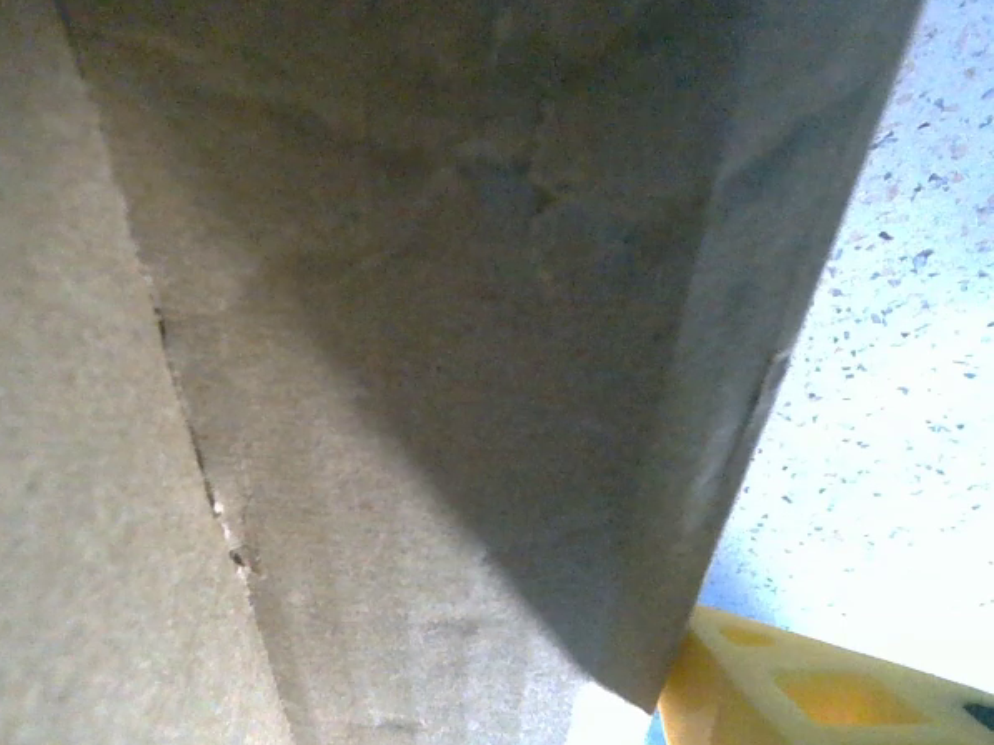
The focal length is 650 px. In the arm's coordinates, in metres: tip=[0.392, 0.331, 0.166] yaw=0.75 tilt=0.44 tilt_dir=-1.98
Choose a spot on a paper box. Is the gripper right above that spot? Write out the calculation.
Paper box: at (347, 377)
Where the gripper would land: (473, 642)
Offset right in the picture ≈ -0.007 m
Offset up in the picture ≈ 0.051 m
Picture right, in the arm's axes = (cos(yaw), sin(yaw)) = (cos(0.75), sin(0.75)) = (0.732, 0.682)
Picture up, in the arm's axes = (-sin(yaw), cos(yaw)) = (-0.682, 0.732)
Move = offset right × picture right + offset up × picture up = -0.007 × (0.732, 0.682) + 0.051 × (-0.682, 0.732) = (-0.040, 0.033) m
Target = tip + move = (0.392, 0.331) + (-0.040, 0.033) = (0.352, 0.364) m
Distance to move = √((-0.040)² + 0.033²) = 0.052 m
Lined up (within 0.02 m)? 0.052 ≥ 0.02, so no
